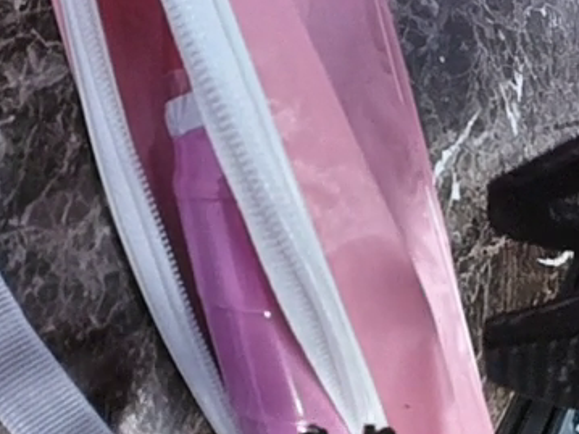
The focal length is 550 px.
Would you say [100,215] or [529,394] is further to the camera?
[100,215]

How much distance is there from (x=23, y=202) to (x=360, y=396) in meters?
0.086

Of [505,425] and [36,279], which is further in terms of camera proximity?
[505,425]

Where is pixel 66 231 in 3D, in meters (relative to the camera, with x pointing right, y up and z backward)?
(-0.052, -0.004, -0.122)

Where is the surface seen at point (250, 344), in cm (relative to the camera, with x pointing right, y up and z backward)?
(-0.8, -2.7, -11.6)

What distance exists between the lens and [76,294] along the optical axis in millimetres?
121

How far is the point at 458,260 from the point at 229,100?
0.160m

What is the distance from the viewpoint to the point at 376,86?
0.626ft

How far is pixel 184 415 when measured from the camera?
5.31 inches

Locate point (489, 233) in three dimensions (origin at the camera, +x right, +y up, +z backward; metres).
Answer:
(0.091, -0.008, -0.241)

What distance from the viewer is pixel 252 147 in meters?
0.092

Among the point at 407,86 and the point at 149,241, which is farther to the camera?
the point at 407,86

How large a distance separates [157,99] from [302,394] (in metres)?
0.077

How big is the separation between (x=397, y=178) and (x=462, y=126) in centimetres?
6.6

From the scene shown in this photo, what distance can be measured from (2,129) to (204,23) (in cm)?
5.9

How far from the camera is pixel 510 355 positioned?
0.295ft

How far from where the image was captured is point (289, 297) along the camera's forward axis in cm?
10.4

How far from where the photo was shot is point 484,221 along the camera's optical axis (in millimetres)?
240

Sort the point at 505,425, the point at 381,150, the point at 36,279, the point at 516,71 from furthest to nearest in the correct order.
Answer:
1. the point at 516,71
2. the point at 505,425
3. the point at 381,150
4. the point at 36,279

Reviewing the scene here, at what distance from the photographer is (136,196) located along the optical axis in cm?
12.7

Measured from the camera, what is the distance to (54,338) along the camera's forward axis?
11.6 cm

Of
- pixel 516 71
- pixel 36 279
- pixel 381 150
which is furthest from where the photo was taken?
pixel 516 71

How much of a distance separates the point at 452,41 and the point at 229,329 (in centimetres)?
18.8
